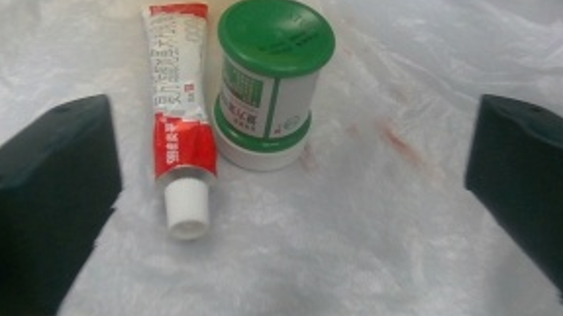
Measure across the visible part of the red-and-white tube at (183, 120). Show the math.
Real span ≈ 1.9 cm
Edge pixels: (155, 123), (206, 119)
Span in the image = √((206 − 155)² + (123 − 119)²) = 51 px
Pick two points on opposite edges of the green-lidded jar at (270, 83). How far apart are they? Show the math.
Real span ≈ 3.1 cm
Edge pixels: (221, 81), (314, 85)
Span in the image = √((314 − 221)² + (85 − 81)²) = 93 px
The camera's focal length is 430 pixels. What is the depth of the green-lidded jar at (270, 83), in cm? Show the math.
Depth = focal length × real span / span in the image = 430 × 3.1 / 93 = 14.3 cm
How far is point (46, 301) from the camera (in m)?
0.07
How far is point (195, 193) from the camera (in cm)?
14.1
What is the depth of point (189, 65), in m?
0.18
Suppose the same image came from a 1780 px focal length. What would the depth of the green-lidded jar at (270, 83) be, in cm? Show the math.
Depth = focal length × real span / span in the image = 1780 × 3.1 / 93 = 59.3 cm
